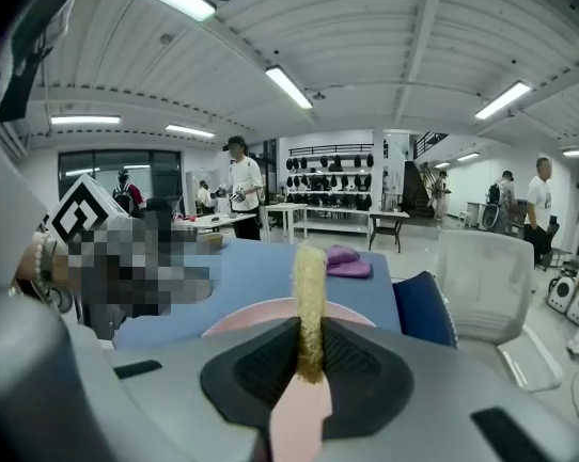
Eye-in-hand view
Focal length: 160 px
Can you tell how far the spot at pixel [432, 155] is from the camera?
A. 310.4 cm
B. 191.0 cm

A. 310.4 cm

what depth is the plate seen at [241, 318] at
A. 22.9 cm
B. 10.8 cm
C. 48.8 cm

A. 22.9 cm

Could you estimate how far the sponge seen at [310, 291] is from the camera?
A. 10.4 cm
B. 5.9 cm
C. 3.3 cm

A. 10.4 cm

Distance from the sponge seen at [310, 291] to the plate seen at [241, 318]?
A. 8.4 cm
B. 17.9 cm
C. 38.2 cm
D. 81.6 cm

B. 17.9 cm

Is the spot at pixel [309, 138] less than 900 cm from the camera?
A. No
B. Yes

B. Yes

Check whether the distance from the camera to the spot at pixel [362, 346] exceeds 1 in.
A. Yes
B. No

A. Yes

